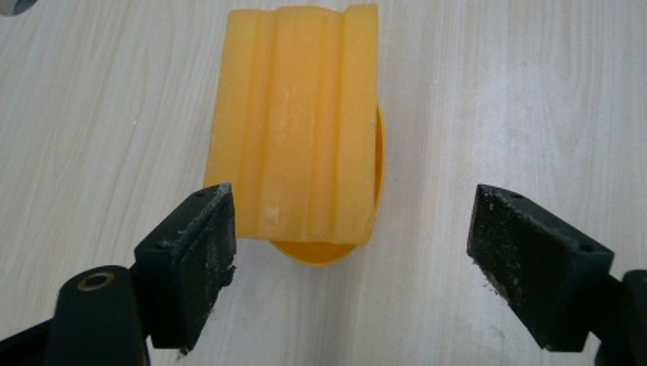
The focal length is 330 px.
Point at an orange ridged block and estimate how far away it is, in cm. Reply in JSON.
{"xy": [293, 147], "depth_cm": 13.6}
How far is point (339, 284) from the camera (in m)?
0.205
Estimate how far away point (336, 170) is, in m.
0.132
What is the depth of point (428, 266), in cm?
20.1
